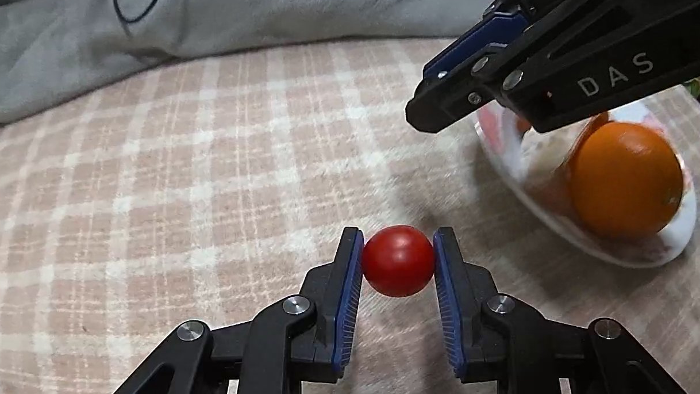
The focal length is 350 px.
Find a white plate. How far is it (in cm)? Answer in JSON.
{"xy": [496, 126], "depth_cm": 20.3}
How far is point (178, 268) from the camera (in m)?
0.133
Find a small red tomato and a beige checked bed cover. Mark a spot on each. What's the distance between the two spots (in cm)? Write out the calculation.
Small red tomato: pixel (397, 261), depth ≈ 10.7 cm
Beige checked bed cover: pixel (183, 191), depth ≈ 16.1 cm
Difference across the image ≈ 11.4 cm
Depth difference = 16.1 - 10.7 = 5.4 cm
Total distance = √(difference across the image² + depth difference²) = √(11.4² + 5.4²) = 12.6 cm
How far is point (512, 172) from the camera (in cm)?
17.0
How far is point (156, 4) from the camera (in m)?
0.194
